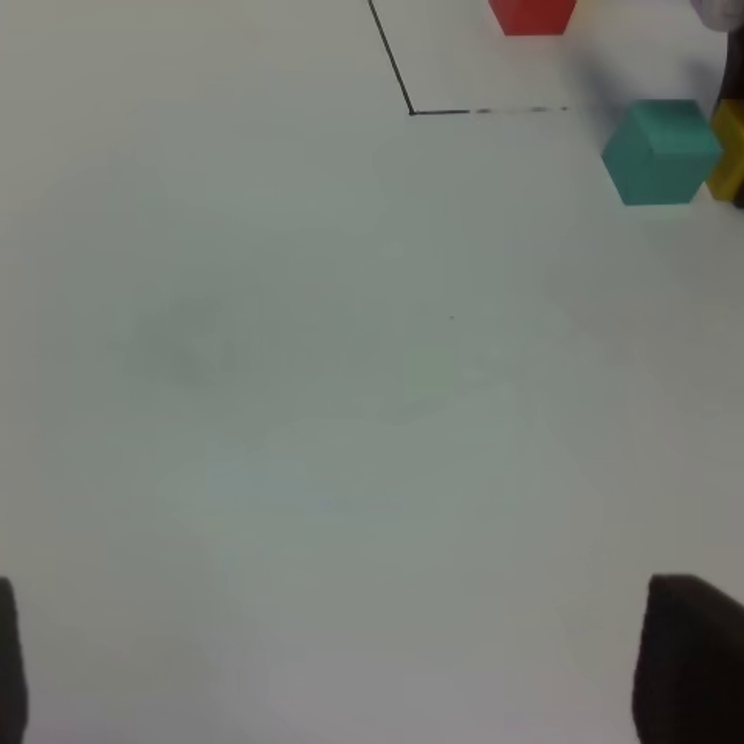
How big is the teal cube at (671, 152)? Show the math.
True span ≈ 5.8 cm
Opposite edges: (603, 152), (721, 152)
Apparent span = 721 − 603 = 118 px
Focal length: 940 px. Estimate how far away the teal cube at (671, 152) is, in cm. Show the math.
Depth = focal length × true span / apparent span = 940 × 5.8 / 118 = 46.2 cm
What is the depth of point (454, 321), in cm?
41.5
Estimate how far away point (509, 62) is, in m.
0.521
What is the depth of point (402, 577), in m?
0.343
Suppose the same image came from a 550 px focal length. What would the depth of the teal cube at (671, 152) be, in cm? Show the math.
Depth = focal length × true span / apparent span = 550 × 5.8 / 118 = 27.0 cm
